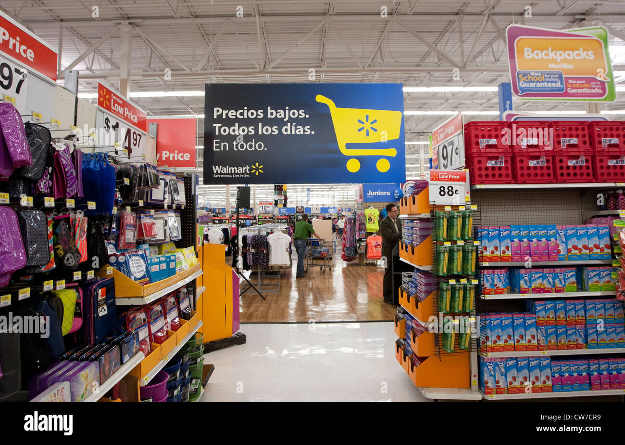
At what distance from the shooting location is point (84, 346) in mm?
1628

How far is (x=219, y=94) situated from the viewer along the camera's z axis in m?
2.42

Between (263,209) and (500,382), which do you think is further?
(263,209)

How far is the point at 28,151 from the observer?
4.04 ft

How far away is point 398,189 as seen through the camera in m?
10.3

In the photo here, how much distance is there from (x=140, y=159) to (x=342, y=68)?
386 inches

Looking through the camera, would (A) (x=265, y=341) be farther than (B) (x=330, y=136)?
Yes

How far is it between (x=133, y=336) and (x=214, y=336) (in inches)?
90.8

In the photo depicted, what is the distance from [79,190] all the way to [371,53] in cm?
1077

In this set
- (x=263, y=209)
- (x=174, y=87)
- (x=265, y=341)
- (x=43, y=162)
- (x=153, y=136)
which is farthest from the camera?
(x=263, y=209)

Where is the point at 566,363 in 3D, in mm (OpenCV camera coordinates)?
(2211, 1230, 2648)

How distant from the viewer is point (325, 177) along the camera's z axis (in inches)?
91.5

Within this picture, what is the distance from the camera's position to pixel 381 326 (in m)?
4.77

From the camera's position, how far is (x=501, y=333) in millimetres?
2633

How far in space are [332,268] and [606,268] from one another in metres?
8.27

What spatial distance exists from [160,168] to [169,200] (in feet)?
0.95

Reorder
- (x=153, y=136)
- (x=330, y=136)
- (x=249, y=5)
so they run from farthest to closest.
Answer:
(x=249, y=5) → (x=153, y=136) → (x=330, y=136)

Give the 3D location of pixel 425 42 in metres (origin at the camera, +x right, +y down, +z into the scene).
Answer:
(2.92, -4.65, 7.87)

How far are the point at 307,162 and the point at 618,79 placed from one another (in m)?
12.8

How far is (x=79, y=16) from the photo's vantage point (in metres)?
7.97

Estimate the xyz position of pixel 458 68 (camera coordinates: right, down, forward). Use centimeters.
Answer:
(411, -432, 852)

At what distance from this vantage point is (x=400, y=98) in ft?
7.92

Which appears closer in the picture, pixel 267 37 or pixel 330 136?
pixel 330 136
